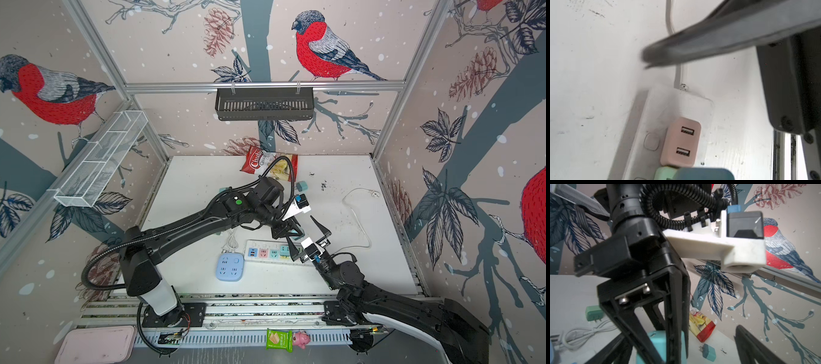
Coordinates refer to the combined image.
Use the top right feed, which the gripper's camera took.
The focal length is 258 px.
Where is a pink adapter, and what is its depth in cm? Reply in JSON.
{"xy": [681, 141], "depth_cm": 23.4}
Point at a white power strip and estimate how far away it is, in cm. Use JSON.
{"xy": [645, 164], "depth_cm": 26.3}
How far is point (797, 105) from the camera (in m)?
0.12
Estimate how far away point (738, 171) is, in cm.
31.4
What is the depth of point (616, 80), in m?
0.32
